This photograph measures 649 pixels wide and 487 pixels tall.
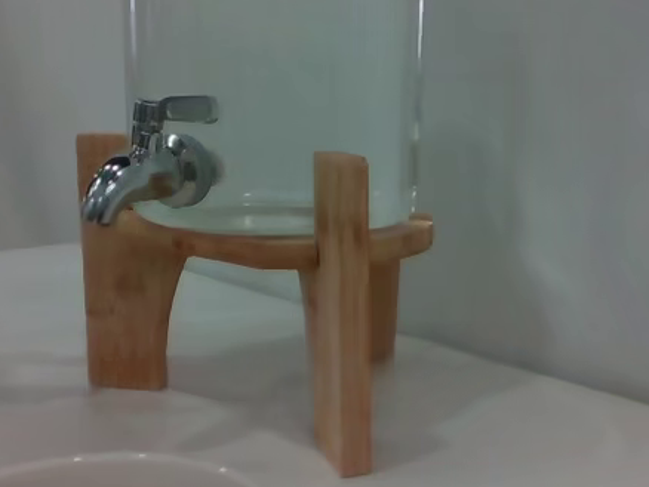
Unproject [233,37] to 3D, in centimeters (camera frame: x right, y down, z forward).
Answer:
(-4.1, -9.4, 40.6)

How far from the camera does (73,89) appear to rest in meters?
0.887

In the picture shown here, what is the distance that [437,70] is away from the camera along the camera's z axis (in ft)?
1.939

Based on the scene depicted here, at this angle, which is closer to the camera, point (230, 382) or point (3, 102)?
point (230, 382)

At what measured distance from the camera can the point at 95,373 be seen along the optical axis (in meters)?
0.531

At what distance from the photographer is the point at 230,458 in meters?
0.447

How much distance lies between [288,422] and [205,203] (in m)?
0.139

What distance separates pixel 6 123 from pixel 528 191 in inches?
25.49

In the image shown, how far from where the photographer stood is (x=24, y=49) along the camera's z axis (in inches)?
36.80

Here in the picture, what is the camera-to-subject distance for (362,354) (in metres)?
0.404

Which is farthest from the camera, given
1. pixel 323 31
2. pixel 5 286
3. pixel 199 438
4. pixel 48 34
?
pixel 48 34

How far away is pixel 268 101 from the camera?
412 mm

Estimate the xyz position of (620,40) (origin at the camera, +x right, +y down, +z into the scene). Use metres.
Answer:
(0.164, -0.113, 0.499)

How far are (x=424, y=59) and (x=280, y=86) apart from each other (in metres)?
0.211

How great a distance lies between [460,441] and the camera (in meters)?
0.470

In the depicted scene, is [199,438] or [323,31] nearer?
[323,31]

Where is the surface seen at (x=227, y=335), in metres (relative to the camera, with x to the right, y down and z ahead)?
(-0.070, 0.067, 0.649)

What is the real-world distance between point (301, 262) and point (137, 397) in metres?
0.171

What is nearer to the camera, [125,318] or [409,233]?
[409,233]

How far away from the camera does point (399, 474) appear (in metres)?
0.432

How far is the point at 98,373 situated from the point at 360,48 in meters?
0.252

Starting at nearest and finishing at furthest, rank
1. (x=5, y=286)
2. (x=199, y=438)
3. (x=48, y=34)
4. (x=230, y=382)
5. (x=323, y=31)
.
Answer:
1. (x=323, y=31)
2. (x=199, y=438)
3. (x=230, y=382)
4. (x=5, y=286)
5. (x=48, y=34)

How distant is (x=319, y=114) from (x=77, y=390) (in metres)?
0.238
